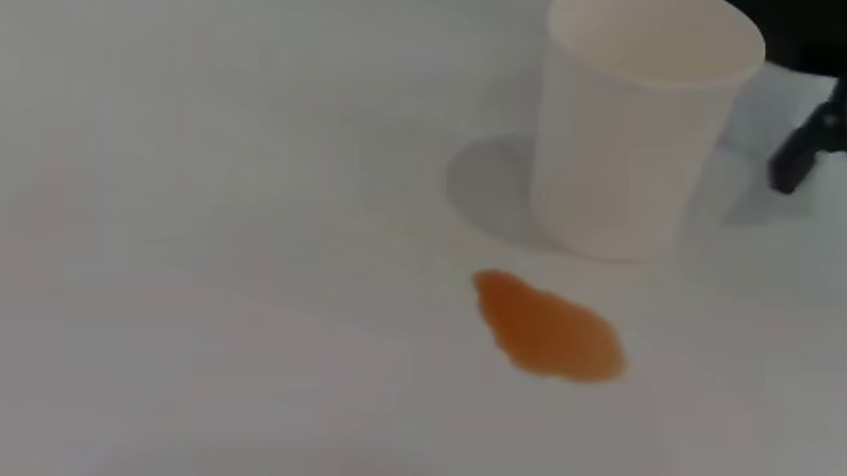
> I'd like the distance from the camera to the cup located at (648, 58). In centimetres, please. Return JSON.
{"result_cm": 42.9}
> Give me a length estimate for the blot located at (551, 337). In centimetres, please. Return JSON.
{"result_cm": 5.0}
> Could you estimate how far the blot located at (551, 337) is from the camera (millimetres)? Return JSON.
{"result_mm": 399}
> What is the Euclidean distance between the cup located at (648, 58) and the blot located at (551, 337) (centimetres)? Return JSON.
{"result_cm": 10.7}
